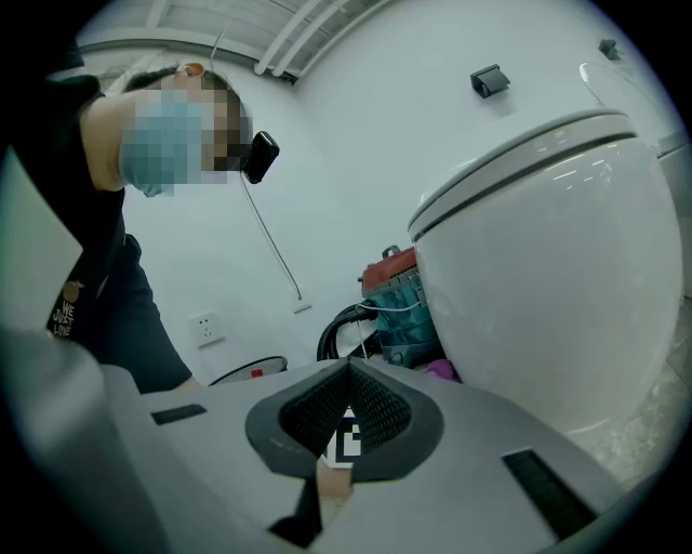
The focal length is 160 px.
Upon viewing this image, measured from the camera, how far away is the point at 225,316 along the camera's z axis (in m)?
0.44

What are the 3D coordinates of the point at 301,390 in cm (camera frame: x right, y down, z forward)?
(-2.2, 5.4, 6.7)

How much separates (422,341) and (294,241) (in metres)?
0.67

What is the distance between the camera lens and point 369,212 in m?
1.00

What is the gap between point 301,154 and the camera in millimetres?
924

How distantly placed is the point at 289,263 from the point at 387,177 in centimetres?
74.7

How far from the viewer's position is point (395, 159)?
0.82m

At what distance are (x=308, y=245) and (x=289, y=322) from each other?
36.9 cm

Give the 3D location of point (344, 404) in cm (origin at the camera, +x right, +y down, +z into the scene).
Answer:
(-0.2, 8.6, 9.3)

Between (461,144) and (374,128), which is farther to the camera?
(374,128)

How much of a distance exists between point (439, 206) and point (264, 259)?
2.029 feet

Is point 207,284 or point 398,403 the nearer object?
point 398,403

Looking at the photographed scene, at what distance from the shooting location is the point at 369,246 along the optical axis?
1.06 metres

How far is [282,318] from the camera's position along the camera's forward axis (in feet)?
1.88

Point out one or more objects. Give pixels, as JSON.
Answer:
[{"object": "bowl", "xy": [551, 282]}]

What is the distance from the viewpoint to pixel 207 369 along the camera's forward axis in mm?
347

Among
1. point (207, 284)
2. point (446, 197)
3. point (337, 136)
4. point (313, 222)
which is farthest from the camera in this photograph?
point (337, 136)

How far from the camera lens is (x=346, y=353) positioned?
71.1 centimetres
